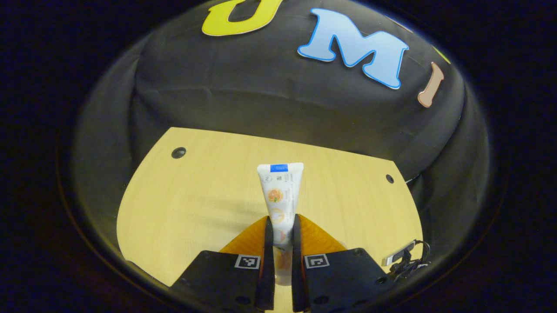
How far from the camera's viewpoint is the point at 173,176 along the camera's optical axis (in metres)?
0.348

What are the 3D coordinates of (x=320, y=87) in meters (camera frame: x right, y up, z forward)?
(0.142, 0.273, 0.393)

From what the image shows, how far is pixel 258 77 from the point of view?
0.391 meters

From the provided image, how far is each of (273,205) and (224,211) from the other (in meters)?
0.263

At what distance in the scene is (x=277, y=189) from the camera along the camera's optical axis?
0.355 feet

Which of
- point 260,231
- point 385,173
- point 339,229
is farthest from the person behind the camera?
point 385,173

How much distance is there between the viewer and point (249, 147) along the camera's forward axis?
1.707 ft

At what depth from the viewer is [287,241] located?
0.375 ft

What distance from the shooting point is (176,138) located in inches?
19.10

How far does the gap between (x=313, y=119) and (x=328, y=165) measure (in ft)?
0.683

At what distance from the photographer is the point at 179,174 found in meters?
0.360

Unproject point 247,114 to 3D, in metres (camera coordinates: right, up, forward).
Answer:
(-0.117, 0.198, 0.504)

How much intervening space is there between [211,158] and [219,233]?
0.285 m

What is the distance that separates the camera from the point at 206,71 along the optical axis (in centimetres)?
35.7

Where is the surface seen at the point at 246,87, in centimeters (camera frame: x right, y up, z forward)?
(-10.9, 28.7, 42.1)

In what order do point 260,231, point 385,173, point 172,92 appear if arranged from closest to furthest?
point 260,231 < point 172,92 < point 385,173

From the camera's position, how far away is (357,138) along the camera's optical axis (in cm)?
53.5

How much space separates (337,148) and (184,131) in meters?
0.711

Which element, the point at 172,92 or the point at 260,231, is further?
the point at 172,92

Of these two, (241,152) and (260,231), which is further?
(241,152)

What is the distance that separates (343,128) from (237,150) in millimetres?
427

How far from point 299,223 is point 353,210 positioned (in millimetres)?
357
